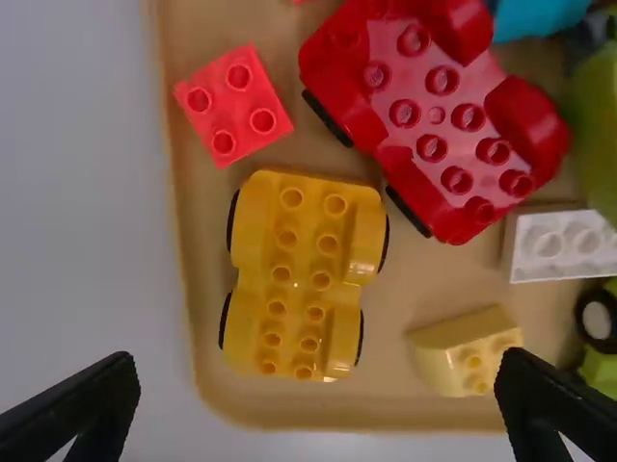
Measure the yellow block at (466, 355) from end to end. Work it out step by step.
True size ≈ 5.3 cm
Edges: (417, 371), (522, 339)
Size in pixels = sqrt((522 - 417)^2 + (371 - 339)^2) = 110 px
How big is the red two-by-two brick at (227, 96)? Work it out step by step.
True size ≈ 3.3 cm
Edges: (210, 63), (255, 150)
Size in pixels = sqrt((255 - 210)^2 + (150 - 63)^2) = 98 px
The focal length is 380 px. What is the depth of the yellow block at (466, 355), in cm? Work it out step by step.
Distance from the camera = focal length * true size / size in pixels = 380 * 5.3 / 110 = 18.3 cm
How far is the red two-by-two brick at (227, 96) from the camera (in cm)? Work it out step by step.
Distance from the camera = focal length * true size / size in pixels = 380 * 3.3 / 98 = 12.8 cm
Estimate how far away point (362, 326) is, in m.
0.169
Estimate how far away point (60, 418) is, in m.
0.067
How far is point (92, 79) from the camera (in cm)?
15.1
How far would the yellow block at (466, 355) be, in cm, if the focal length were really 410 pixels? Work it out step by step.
Distance from the camera = focal length * true size / size in pixels = 410 * 5.3 / 110 = 19.8 cm
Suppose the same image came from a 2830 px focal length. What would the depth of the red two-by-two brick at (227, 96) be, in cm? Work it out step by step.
Distance from the camera = focal length * true size / size in pixels = 2830 * 3.3 / 98 = 95.3 cm
